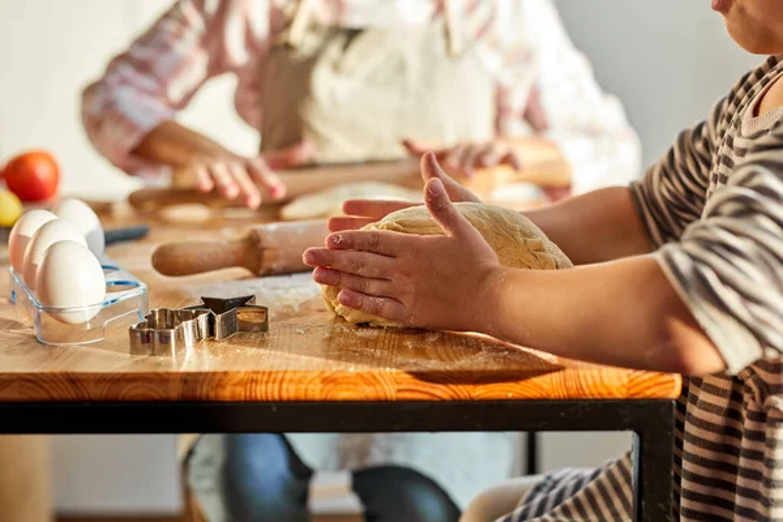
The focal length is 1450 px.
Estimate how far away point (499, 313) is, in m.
0.935
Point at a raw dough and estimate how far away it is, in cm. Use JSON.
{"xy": [488, 225], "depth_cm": 105.1}
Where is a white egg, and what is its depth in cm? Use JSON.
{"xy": [71, 281], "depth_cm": 98.5}
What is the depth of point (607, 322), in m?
0.891
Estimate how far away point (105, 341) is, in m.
0.993
